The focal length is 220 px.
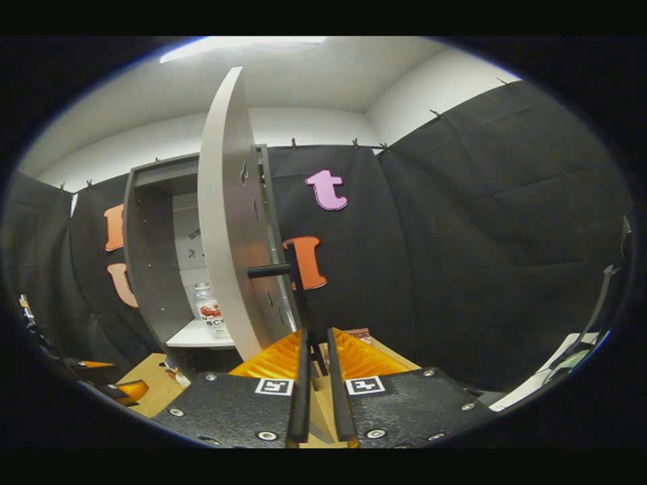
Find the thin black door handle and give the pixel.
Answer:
[296,289]

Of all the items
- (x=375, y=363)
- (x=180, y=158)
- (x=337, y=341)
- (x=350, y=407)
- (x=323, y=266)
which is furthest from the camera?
(x=323, y=266)

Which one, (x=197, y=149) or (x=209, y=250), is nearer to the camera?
(x=209, y=250)

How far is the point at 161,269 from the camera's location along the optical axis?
59.9 cm

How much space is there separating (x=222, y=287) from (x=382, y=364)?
8.7 cm

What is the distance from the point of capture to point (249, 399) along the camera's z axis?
0.051 metres

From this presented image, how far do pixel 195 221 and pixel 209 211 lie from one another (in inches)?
31.72

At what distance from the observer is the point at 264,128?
135.5 cm

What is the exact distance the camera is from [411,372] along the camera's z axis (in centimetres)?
6.3

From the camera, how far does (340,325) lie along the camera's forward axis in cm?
91.7

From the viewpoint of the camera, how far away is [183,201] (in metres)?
0.726

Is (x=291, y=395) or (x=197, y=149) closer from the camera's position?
(x=291, y=395)

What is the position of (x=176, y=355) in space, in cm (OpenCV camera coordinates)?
(-51.4, 45.1, 52.4)

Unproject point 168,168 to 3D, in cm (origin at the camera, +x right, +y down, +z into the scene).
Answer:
(-46.3, -25.9, 48.8)

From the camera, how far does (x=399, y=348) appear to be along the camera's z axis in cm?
96.2

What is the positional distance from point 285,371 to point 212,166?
11.9 cm

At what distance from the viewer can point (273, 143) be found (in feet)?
4.454

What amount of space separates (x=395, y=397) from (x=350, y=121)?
1.984 meters
